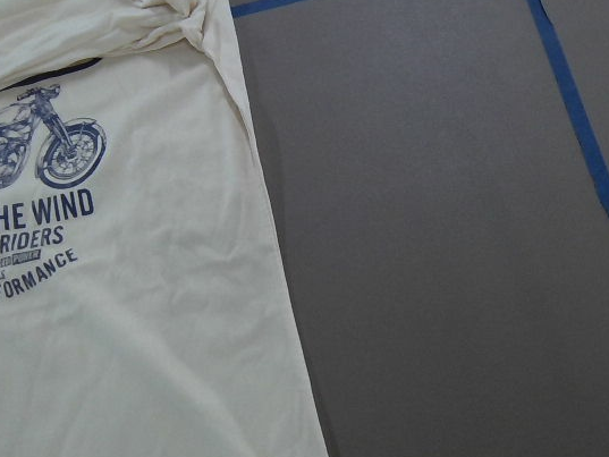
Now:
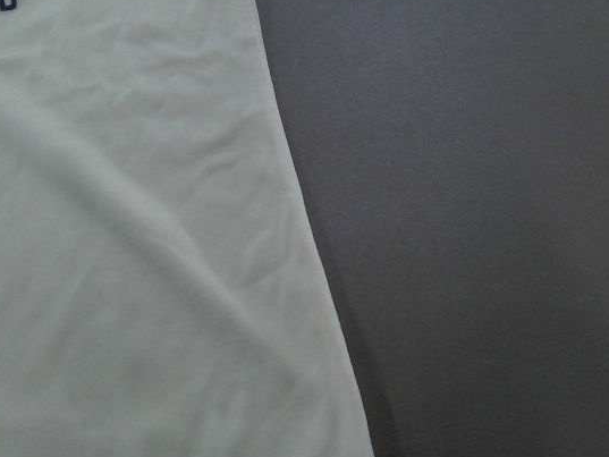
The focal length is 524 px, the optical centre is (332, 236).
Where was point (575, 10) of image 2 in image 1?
[523, 217]
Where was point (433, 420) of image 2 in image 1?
out of view
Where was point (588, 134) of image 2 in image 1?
[522, 334]
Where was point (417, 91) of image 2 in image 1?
[395, 293]
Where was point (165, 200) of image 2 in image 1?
[213, 387]
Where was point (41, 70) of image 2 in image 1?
[117, 273]
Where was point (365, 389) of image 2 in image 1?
out of view
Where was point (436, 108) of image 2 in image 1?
[409, 308]
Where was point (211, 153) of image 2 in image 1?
[244, 347]
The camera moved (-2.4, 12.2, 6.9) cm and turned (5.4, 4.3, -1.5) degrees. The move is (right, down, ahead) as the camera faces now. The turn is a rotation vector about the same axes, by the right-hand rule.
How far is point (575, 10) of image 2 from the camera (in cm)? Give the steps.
Same point in image 1: (523, 217)
Lens distortion: small
Corrected for the turn = (523, 217) rotated by (-5.4, -4.3, 1.5) degrees = (480, 271)
Parallax in y = 271 − 10 = 261 px
Pixels from centre = 271 − 236 = 35 px
Depth = (focal length × move down − pixels from centre × move ahead) / parallax = (524 × 12.2 − 35 × 6.9) / 261 = (6392.8 − 241.5) / 261 = 6151.3 / 261 = 23.6 cm
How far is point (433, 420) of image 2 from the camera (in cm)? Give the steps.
Same point in image 1: out of view, so can't triangulate
Depth ≈ 17.0 cm
